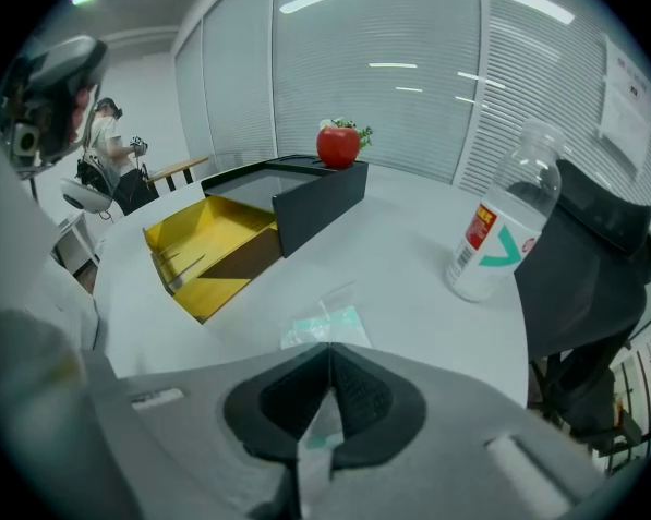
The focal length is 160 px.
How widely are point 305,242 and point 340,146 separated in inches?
6.80

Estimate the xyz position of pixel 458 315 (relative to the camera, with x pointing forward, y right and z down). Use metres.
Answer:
(0.139, 0.140, 0.059)

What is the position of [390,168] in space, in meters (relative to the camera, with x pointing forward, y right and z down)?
(0.682, 0.303, -0.431)

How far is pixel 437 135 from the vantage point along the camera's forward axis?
504 millimetres

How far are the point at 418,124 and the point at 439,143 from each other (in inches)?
4.78

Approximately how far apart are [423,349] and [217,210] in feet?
1.214

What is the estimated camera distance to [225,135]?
4.125 ft

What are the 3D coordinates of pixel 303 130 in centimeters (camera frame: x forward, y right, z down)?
(84.0, -13.6, -77.8)

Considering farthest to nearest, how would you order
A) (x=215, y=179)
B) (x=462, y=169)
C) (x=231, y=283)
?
1. (x=462, y=169)
2. (x=215, y=179)
3. (x=231, y=283)

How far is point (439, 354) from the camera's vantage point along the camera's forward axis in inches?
4.45

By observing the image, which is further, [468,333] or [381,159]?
[381,159]

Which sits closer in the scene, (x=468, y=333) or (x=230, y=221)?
(x=468, y=333)

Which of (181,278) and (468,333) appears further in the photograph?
(181,278)

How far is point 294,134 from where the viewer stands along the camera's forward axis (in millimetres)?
888

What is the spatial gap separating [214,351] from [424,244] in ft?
0.970

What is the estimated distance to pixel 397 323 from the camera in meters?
0.140

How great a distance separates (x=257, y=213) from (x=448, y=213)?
1.382 ft

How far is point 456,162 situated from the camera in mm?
521

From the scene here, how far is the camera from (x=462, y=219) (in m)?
0.312

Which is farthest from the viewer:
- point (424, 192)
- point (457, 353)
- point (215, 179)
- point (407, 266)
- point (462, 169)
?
point (462, 169)

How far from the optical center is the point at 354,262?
202mm

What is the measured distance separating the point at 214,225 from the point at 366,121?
0.805 m

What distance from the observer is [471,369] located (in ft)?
0.321
